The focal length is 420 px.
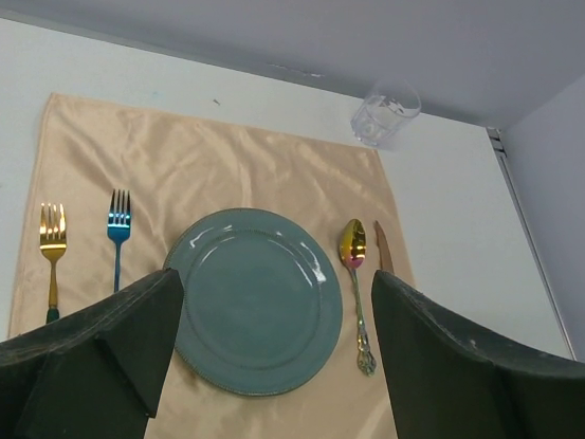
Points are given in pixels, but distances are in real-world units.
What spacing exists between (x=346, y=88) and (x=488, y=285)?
0.41 meters

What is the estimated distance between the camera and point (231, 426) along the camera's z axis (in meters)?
0.42

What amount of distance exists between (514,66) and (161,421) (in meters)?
0.77

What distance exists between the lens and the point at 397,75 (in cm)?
73.2

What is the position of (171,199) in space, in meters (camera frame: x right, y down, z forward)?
(-0.148, -0.025, 0.507)

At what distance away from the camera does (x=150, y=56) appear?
23.42 inches

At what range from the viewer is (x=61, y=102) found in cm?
50.3

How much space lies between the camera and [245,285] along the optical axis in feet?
1.61

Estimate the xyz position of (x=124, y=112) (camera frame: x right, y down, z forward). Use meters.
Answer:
(-0.217, -0.138, 0.533)

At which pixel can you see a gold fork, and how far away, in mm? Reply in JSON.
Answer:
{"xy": [52, 242], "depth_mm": 427}

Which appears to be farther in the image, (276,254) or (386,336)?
(276,254)

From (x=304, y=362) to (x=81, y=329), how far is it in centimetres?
41.5

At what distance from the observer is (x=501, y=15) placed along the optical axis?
632 millimetres

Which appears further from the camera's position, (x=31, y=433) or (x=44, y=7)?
(x=44, y=7)

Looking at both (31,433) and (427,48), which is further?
(427,48)

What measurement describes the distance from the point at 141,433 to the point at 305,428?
1.264ft

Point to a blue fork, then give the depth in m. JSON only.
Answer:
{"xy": [119, 226], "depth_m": 0.462}

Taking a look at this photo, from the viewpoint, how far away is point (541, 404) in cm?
4.7

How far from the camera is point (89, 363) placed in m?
0.08
